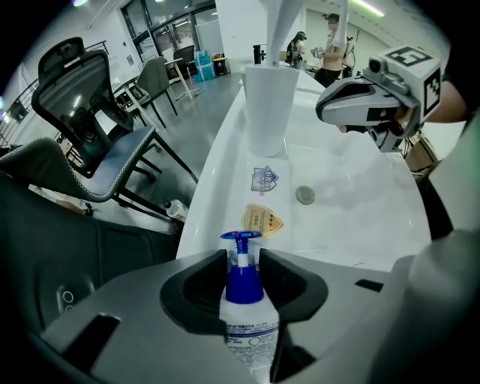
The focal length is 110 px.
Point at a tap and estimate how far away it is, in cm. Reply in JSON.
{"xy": [266, 109], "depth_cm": 10.1}
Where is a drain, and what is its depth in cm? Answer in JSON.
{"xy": [305, 196], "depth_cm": 28.4}
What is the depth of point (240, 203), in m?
0.136
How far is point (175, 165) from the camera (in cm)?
86.8
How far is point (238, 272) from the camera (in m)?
0.086
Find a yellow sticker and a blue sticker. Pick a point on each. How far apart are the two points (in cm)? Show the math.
Yellow sticker: at (262, 220), depth ≈ 12.8 cm
Blue sticker: at (264, 181), depth ≈ 14.6 cm
Offset in the image plane ≈ 4.8 cm
Depth offset = 14.6 - 12.8 = 1.8 cm
Total distance = √(offset in the image plane² + depth offset²) = √(4.8² + 1.8²) = 5.1 cm
